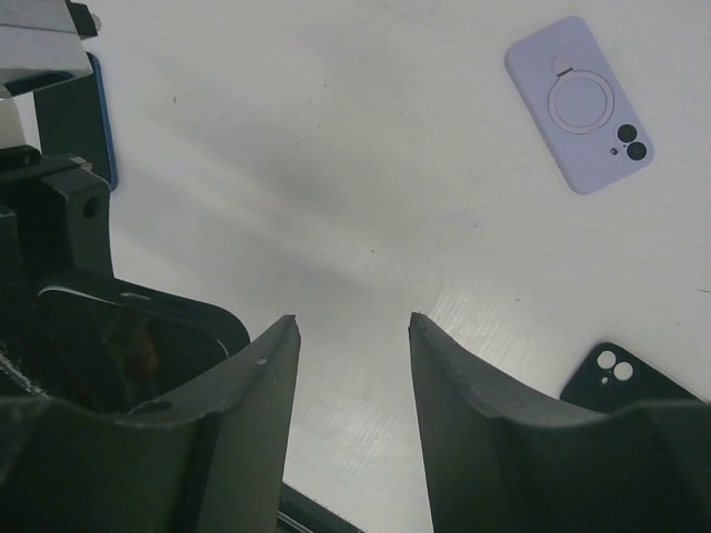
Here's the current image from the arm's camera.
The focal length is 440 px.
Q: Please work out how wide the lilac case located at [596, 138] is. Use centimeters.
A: 7.8 cm.
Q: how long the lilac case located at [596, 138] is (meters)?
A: 0.150 m.
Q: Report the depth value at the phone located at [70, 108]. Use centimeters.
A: 42.8 cm.
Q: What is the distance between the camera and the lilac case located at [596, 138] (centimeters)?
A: 37.9 cm.
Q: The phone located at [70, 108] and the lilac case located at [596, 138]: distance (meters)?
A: 0.501 m.
